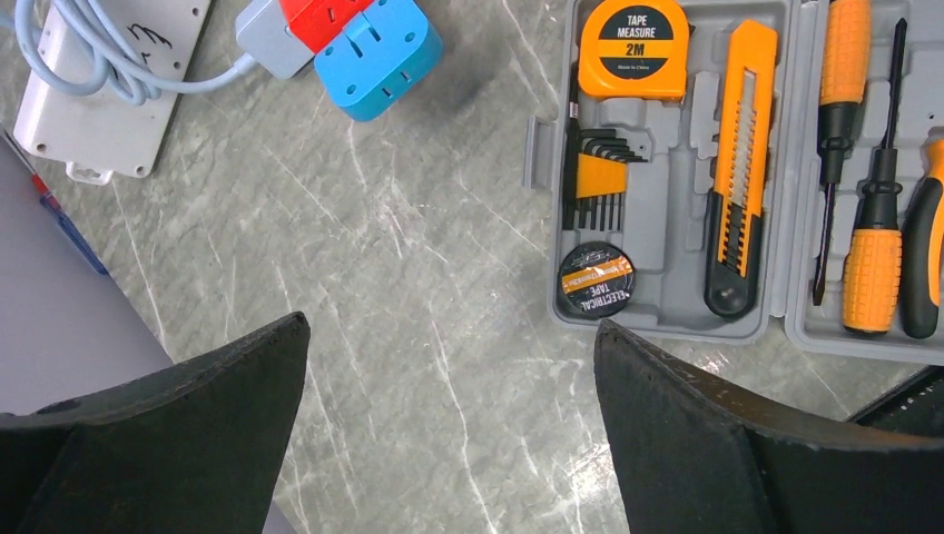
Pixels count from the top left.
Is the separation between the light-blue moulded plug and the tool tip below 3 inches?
no
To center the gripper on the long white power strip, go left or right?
I'm going with left.
